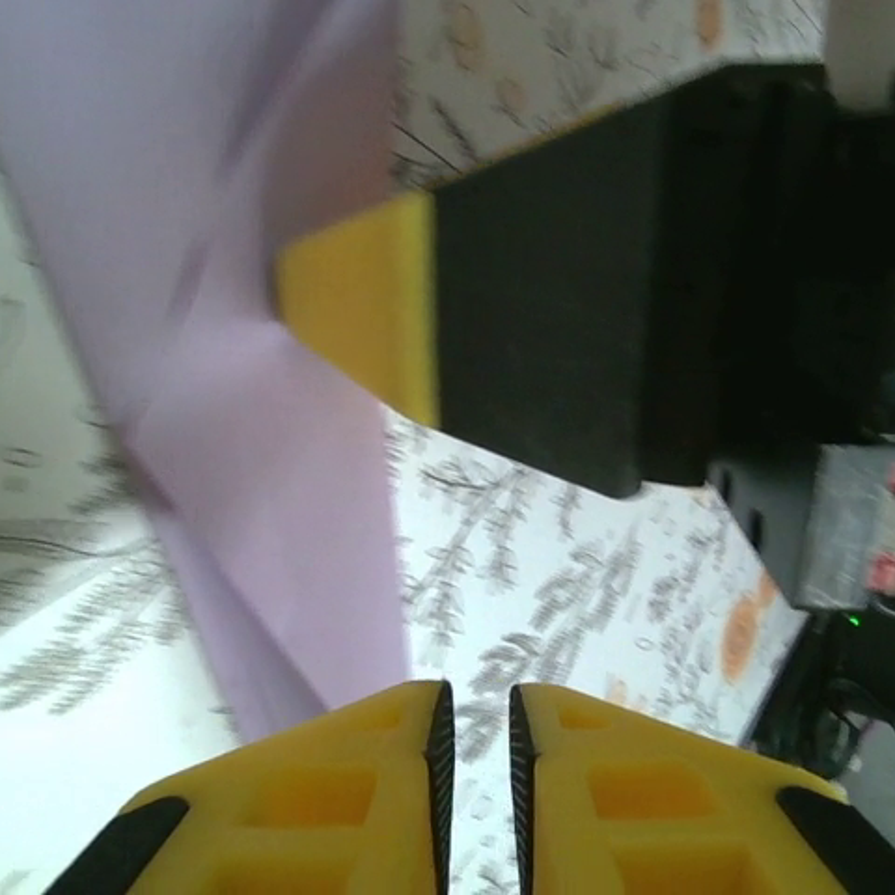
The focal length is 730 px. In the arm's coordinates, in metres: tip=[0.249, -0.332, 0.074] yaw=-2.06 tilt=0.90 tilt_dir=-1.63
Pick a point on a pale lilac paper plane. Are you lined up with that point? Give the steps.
Pale lilac paper plane: at (178, 135)
Spot straight below the gripper: (236, 615)
Offset right in the image ≈ -0.007 m
Offset up in the image ≈ 0.082 m
Image right, in the arm's axes = (cos(yaw), sin(yaw)) = (cos(-2.06), sin(-2.06)) = (-0.470, -0.883)
Image up, in the arm's axes = (-sin(yaw), cos(yaw)) = (0.883, -0.470)
Move = offset right · image right + offset up · image up = -0.007 · (-0.470, -0.883) + 0.082 · (0.883, -0.470) = (0.076, -0.032) m
Goal = tip + move = (0.249, -0.332) + (0.076, -0.032) = (0.325, -0.364) m
Distance to move = √(0.076² + (-0.032)²) = 0.082 m
Lined up (within 0.02 m)? 0.082 ≥ 0.02, so no
